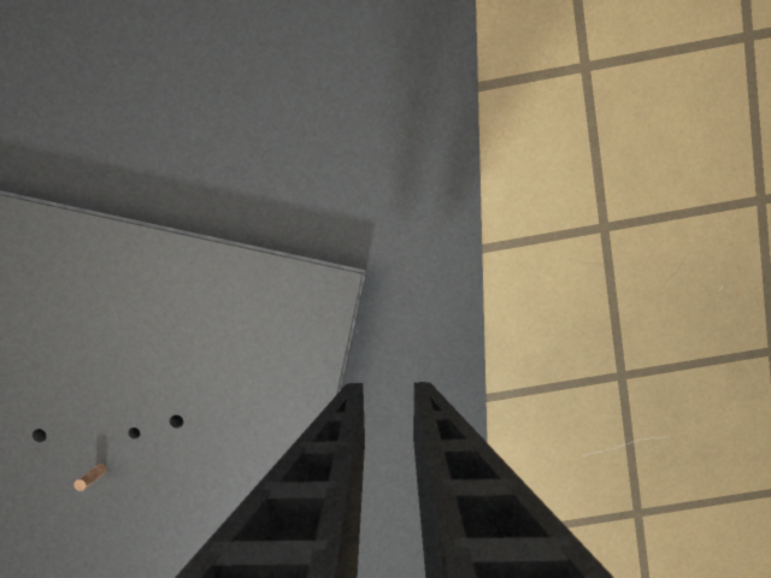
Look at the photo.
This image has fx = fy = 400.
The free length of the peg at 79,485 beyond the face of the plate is 1.0 cm.
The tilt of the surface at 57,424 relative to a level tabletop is 0°.
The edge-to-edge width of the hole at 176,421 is 0.5 cm.
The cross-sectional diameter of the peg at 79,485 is 0.4 cm.
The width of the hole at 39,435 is 0.5 cm.
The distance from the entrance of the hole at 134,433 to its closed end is 0.5 cm.
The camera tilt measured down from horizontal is 84°.
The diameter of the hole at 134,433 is 0.5 cm.
